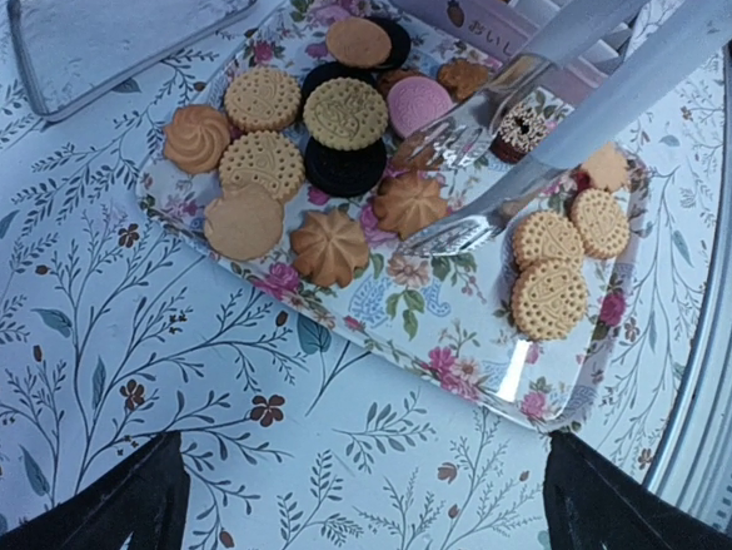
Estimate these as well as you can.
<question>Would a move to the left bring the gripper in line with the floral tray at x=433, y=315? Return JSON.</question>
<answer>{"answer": false}</answer>
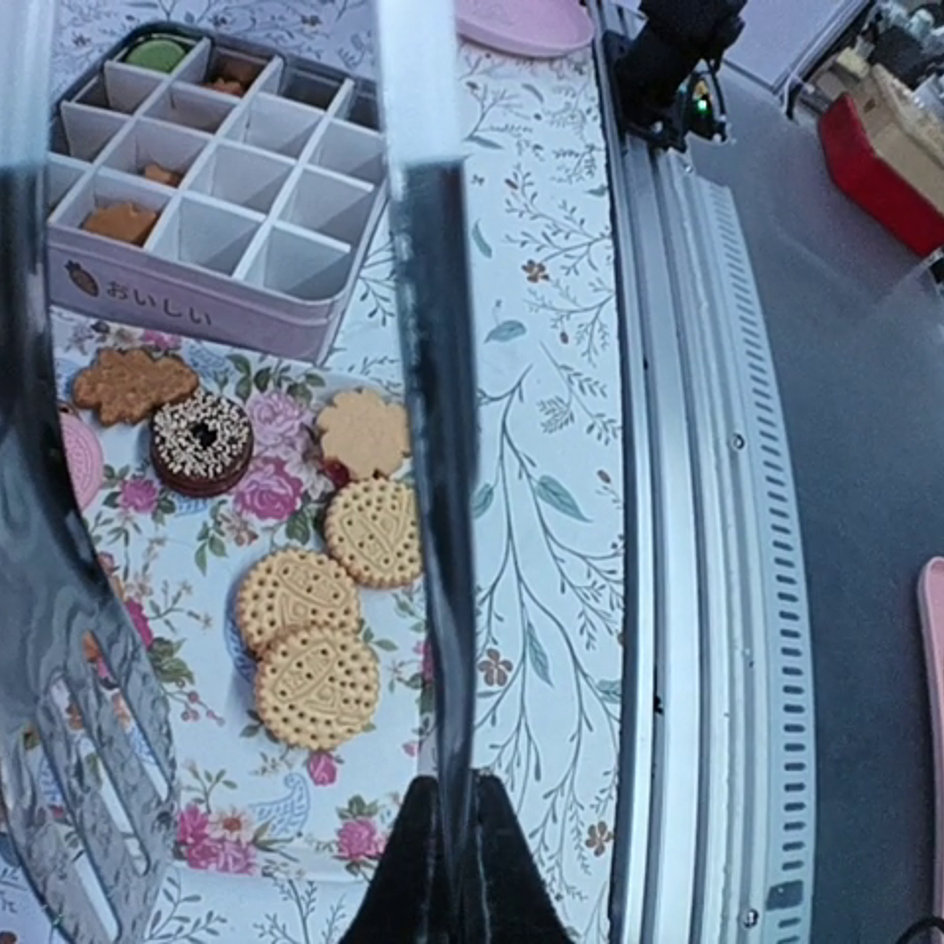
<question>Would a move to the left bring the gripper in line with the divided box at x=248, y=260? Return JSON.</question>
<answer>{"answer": true}</answer>
